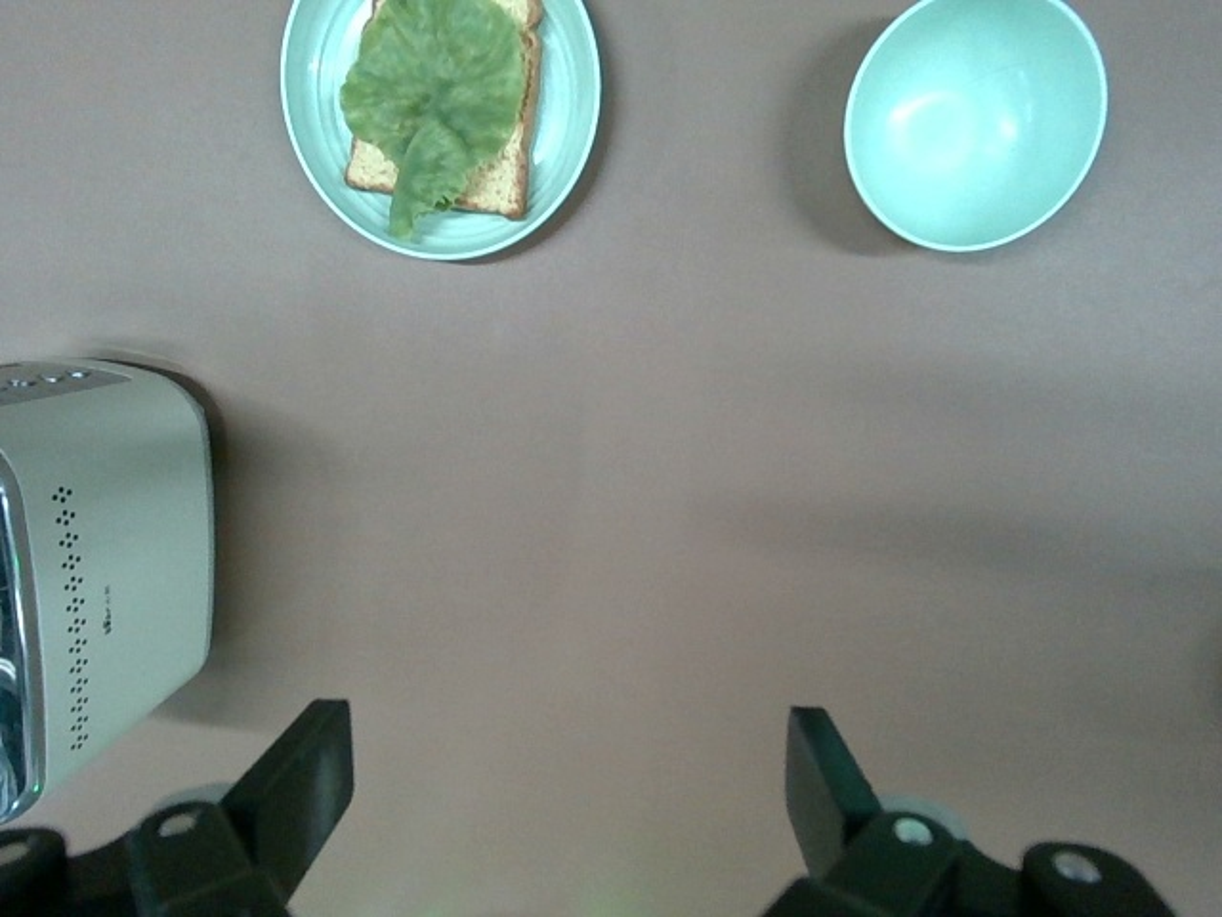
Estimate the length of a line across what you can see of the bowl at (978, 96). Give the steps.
Actual size ≈ 13.3 cm
Opposite edges: (844, 126), (1102, 126)
Size in pixels = 1102 − 844 = 258 px
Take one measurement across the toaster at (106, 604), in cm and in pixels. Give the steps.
Actual size ≈ 25.2 cm
Opposite edges: (106, 362), (106, 746)
Size in pixels = 746 − 362 = 384 px
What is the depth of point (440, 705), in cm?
58.2
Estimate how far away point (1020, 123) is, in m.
0.425
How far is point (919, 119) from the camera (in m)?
0.437
